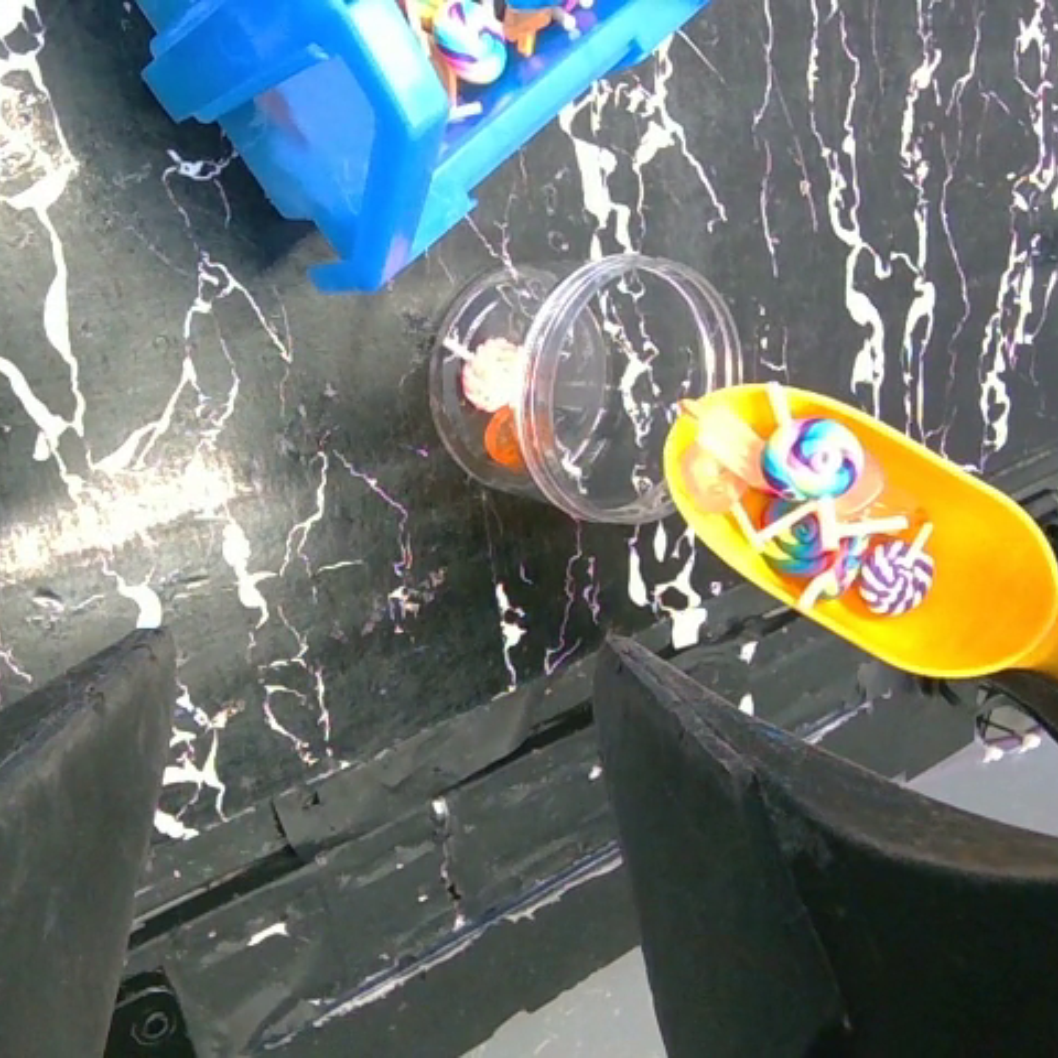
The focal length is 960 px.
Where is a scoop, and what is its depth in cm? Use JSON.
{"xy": [999, 618], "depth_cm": 27.9}
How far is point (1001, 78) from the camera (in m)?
0.45
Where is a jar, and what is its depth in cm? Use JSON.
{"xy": [578, 351], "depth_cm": 28.8}
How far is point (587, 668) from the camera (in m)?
0.39
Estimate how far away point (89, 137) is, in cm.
25.7
